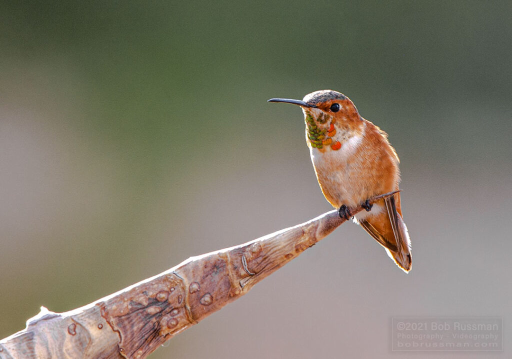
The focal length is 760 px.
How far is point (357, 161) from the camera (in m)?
0.27
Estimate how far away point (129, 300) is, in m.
0.21
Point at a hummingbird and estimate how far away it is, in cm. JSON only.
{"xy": [356, 168], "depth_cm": 26.8}
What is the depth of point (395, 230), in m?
0.26
